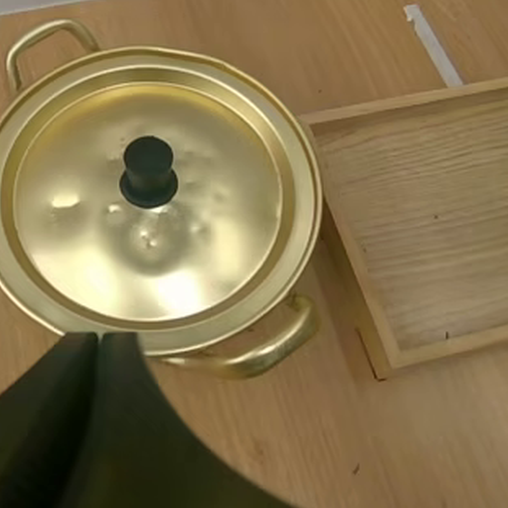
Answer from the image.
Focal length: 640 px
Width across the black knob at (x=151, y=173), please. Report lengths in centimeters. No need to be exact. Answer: 2cm or so.
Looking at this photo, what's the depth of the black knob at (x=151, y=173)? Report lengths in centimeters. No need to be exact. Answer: I'd estimate 29cm.
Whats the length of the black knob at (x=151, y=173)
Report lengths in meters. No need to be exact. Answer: Approximately 0.03m.
